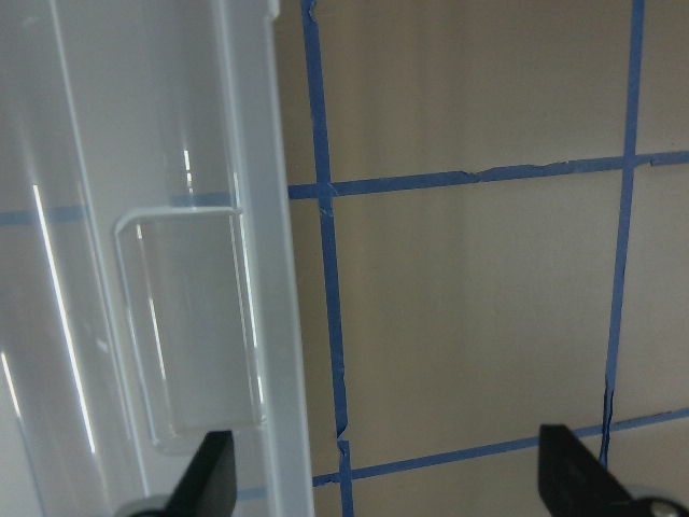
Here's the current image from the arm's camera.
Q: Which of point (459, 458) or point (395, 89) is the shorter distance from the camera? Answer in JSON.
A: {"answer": "point (395, 89)"}
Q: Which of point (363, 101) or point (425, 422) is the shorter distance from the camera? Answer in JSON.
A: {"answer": "point (363, 101)"}
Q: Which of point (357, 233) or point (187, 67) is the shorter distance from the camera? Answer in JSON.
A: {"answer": "point (187, 67)"}
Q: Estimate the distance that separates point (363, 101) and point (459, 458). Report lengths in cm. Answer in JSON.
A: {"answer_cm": 30.6}
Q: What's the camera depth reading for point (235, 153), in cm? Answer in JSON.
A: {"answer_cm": 33.4}
